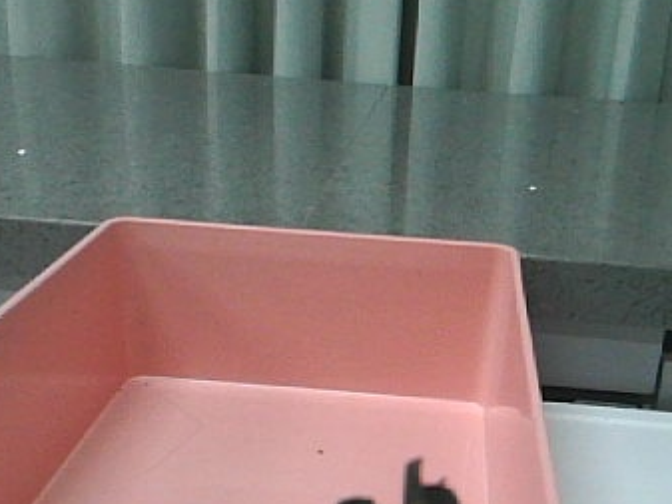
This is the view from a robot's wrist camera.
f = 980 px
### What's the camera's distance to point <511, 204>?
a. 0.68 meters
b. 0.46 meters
a

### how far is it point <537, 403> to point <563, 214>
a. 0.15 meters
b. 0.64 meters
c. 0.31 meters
c

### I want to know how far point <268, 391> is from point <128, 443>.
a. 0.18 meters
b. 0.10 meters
b

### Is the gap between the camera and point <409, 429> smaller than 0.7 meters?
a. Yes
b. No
a

